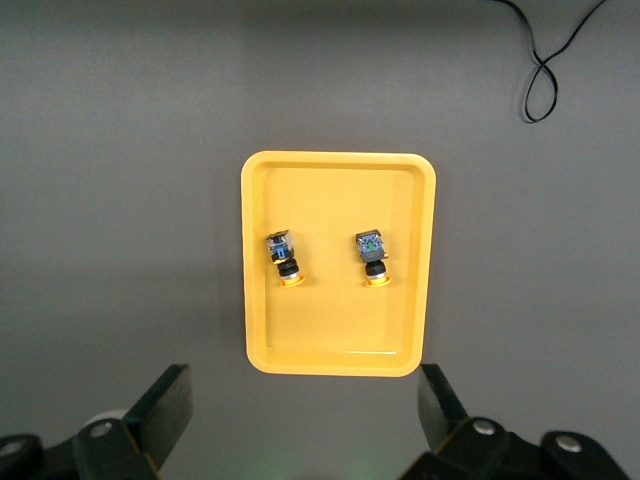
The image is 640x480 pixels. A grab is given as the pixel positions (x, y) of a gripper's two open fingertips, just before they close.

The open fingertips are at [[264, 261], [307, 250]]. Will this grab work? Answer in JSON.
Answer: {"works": true}

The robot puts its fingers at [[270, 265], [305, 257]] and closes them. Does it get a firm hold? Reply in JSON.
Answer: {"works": true}

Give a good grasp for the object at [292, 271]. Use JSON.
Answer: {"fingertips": [[269, 261], [302, 252]]}

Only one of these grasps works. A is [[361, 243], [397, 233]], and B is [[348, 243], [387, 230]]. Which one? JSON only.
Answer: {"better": "B", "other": "finger_hits_object"}

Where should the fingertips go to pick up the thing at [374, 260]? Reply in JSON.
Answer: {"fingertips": [[354, 260], [393, 250]]}

